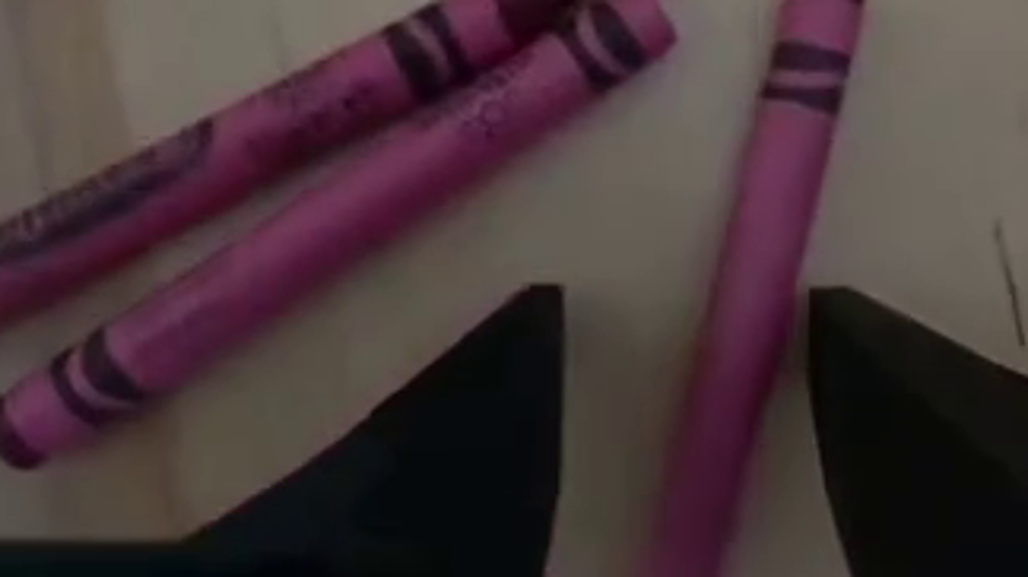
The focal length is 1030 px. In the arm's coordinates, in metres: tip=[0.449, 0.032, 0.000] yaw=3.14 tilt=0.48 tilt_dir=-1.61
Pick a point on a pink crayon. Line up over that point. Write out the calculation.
Pink crayon: at (740, 280)
Where the gripper would land: (708, 341)
Gap right in the picture ≈ 0.003 m
Gap up in the picture ≈ 0.006 m
Picture right, in the arm's axes = (cos(yaw), sin(yaw)) = (cos(3.14), sin(3.14)) = (-1.000, 0.002)
Picture up, in the arm's axes = (-sin(yaw), cos(yaw)) = (-0.002, -1.000)
Move = gap right * picture right + gap up * picture up = 0.003 * (-1.000, 0.002) + 0.006 * (-0.002, -1.000) = (-0.003, -0.006) m
Target = tip + move = (0.449, 0.032) + (-0.003, -0.006) = (0.446, 0.026) m
Distance to move = sqrt((-0.003)^2 + (-0.006)^2) = 0.007 m
Lined up to begin with (within 0.02 m)? 0.007 < 0.02, so yes
